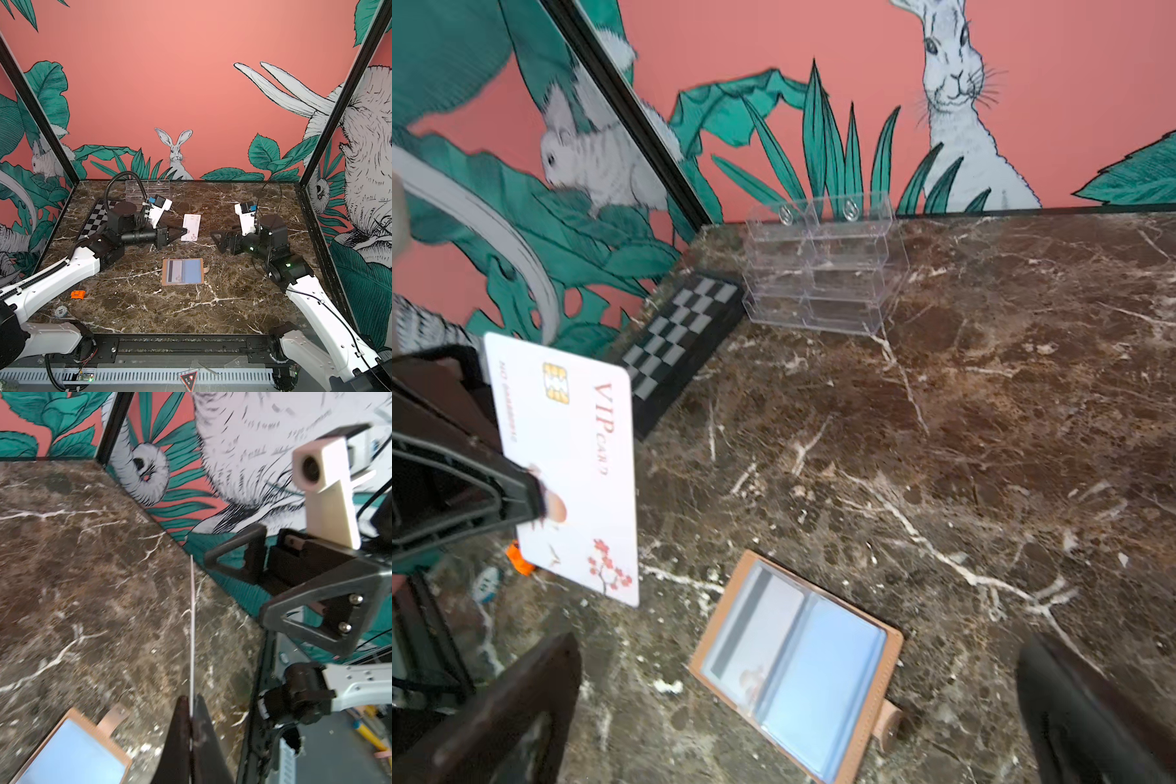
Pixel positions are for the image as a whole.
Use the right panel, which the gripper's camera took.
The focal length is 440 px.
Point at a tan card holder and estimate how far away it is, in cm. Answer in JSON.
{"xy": [875, 699], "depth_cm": 30.3}
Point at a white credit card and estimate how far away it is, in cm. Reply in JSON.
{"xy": [573, 448], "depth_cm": 14.3}
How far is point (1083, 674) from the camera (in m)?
0.077
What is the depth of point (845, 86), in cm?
53.4
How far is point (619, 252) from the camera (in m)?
0.789
